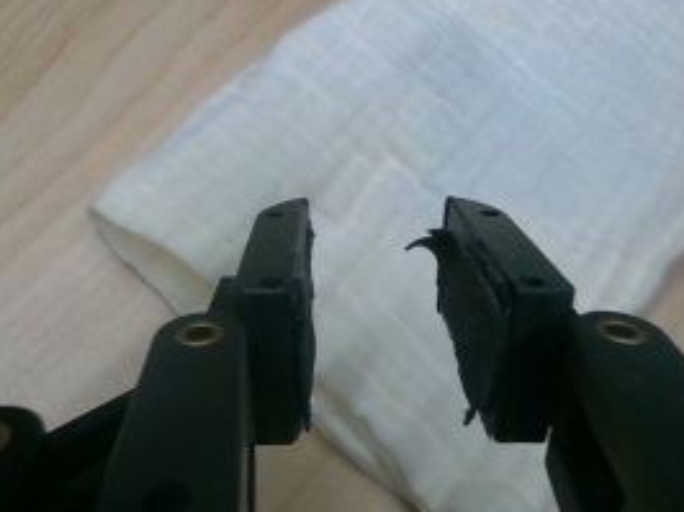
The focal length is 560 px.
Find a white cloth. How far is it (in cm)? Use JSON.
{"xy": [554, 81], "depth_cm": 19.7}
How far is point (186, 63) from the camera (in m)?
0.181
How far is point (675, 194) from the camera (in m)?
0.184
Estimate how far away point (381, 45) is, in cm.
19.4
